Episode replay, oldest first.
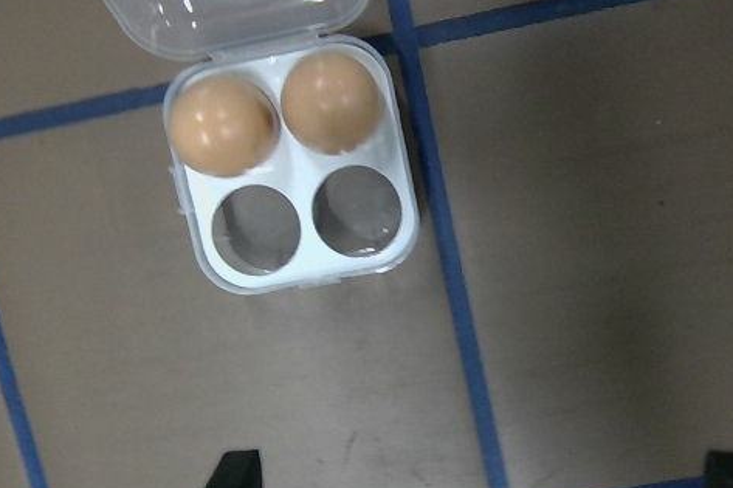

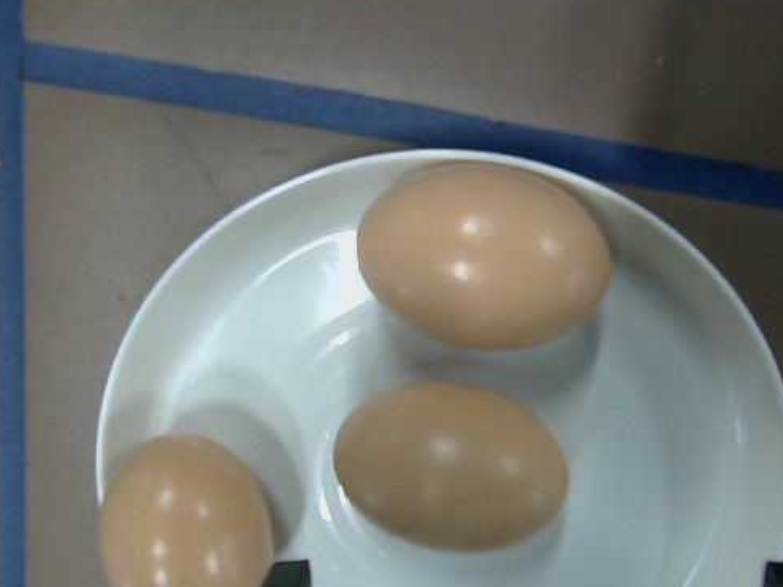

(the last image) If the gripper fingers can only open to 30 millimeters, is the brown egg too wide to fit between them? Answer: yep
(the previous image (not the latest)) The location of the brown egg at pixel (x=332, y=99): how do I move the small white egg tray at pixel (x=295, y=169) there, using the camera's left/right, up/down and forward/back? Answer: right 20 millimeters, up 24 millimeters and back 34 millimeters
